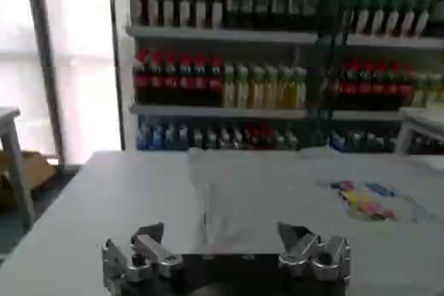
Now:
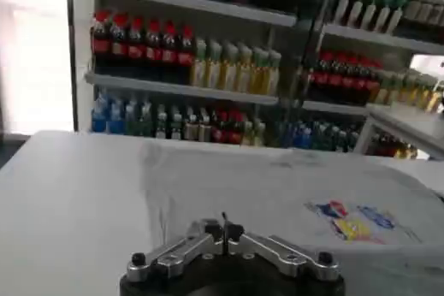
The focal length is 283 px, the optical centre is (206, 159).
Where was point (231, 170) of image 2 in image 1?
[253, 173]
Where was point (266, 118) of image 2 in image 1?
[298, 132]
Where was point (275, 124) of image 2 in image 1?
[308, 136]
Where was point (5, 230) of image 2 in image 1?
[78, 220]
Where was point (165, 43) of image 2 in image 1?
[197, 72]
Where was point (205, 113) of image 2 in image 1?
[238, 131]
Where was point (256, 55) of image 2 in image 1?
[281, 73]
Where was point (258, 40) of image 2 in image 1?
[284, 60]
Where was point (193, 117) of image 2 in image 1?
[227, 136]
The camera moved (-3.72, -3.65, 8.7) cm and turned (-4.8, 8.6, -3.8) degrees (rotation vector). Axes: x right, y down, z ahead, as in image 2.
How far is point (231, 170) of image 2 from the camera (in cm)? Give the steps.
Match in image 1: (253, 173)
Lens distortion: small
With the camera's turn undone = (253, 173) rotated by (4.8, -8.6, 3.8) degrees = (210, 151)
Shift in x = 210 - 231 = -21 px
Pixels from centre = 210 - 206 = 4 px
Depth = (focal length · move right - pixels from centre · move ahead) / shift = (283 · (-3.72) - 4 · 8.7) / (-21) = (-1052.76 - 34.8) / (-21) = -1087.56 / (-21) = 51.8 cm
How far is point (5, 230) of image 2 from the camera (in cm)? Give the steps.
Match in image 1: (78, 220)
Lens distortion: small
With the camera's turn undone = (78, 220) rotated by (4.8, -8.6, 3.8) degrees = (22, 189)
Shift in y = 189 - 230 = -41 px
Pixels from centre = 189 - 159 = 30 px
Depth = (focal length · move down - pixels from centre · move ahead) / shift = (283 · (-3.65) - 30 · 8.7) / (-41) = (-1032.95 - 261) / (-41) = -1293.95 / (-41) = 31.6 cm
